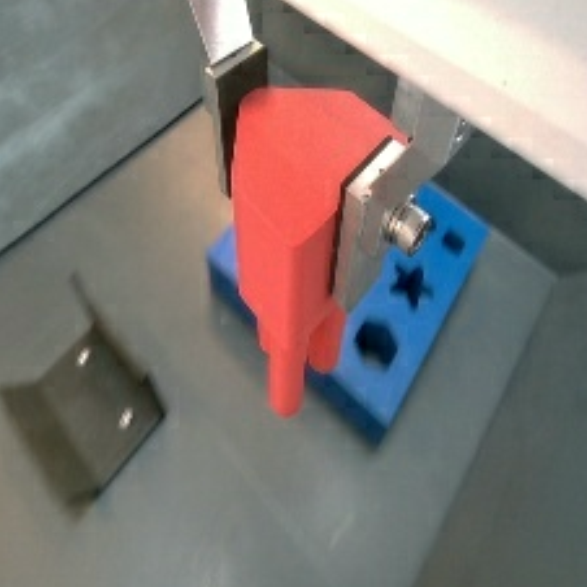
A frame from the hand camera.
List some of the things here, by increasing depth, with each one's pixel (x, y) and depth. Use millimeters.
blue shape sorter board: [390, 333], 404 mm
black metal bracket: [87, 416], 405 mm

